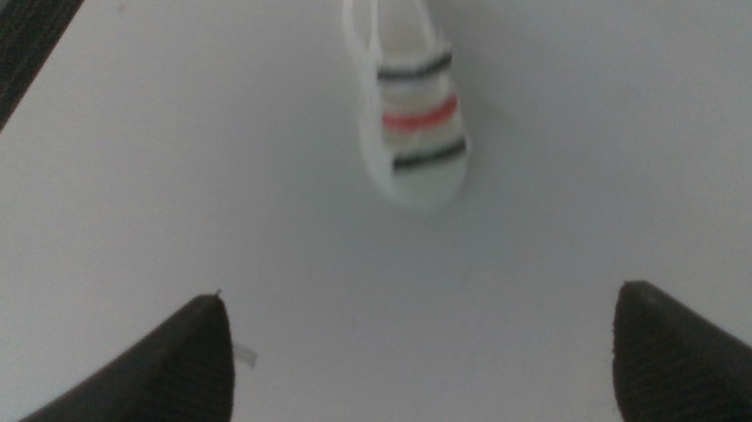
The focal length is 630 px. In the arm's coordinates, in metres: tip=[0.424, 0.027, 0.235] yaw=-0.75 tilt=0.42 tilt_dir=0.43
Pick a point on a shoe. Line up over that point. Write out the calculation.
Shoe: pixel (407, 88)
Spot straight below the gripper: (347, 233)
Error right in the image ≈ 0.035 m
Error up in the image ≈ 0.077 m
Image right, in the arm's axes = (cos(yaw), sin(yaw)) = (cos(-0.75), sin(-0.75)) = (0.732, -0.682)
Image up, in the arm's axes = (-sin(yaw), cos(yaw)) = (0.682, 0.732)
Move = error right × image right + error up × image up = 0.035 × (0.732, -0.682) + 0.077 × (0.682, 0.732) = (0.078, 0.032) m
New position = tip + move = (0.424, 0.027) + (0.078, 0.032) = (0.502, 0.059) m
Length of the move = √(0.078² + 0.032²) = 0.084 m
Already lined up (within 0.02 m)? 0.084 ≥ 0.02, so no
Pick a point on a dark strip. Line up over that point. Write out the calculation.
Dark strip: pixel (29, 18)
Spot straight below the gripper: (347, 233)
Error right in the image ≈ -0.157 m
Error up in the image ≈ 0.119 m
Image right, in the arm's axes = (cos(yaw), sin(yaw)) = (cos(-0.75), sin(-0.75)) = (0.732, -0.682)
Image up, in the arm's axes = (-sin(yaw), cos(yaw)) = (0.682, 0.732)
Move = error right × image right + error up × image up = -0.157 × (0.732, -0.682) + 0.119 × (0.682, 0.732) = (-0.034, 0.194) m
New position = tip + move = (0.424, 0.027) + (-0.034, 0.194) = (0.390, 0.221) m
Length of the move = √((-0.034)² + 0.194²) = 0.197 m
Already lined up (within 0.02 m)? 0.197 ≥ 0.02, so no
